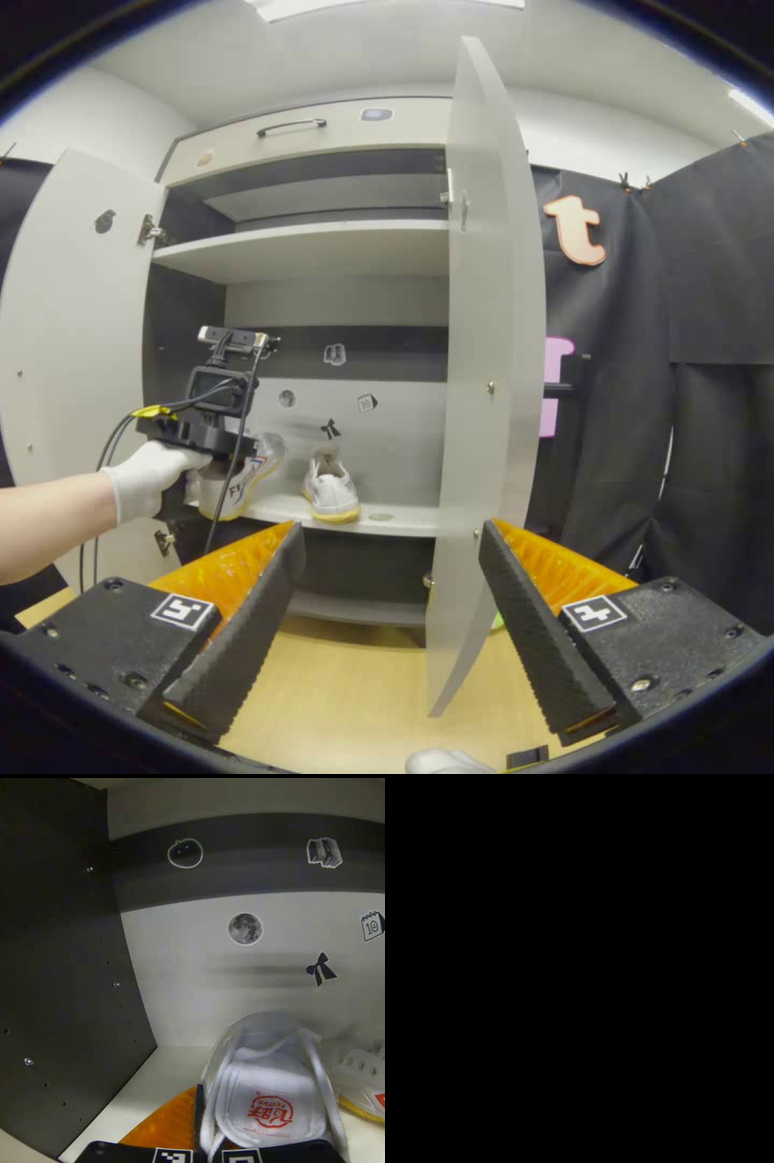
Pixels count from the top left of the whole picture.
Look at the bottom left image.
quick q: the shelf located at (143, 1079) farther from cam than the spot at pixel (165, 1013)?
no
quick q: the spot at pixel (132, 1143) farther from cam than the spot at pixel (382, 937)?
no
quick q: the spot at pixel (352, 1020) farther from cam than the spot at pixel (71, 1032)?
yes
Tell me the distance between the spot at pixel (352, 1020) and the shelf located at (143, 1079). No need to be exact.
About 29 centimetres apart.
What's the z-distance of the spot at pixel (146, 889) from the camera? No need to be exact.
The depth is 27 centimetres.
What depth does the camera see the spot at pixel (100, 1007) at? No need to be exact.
Its depth is about 24 centimetres.
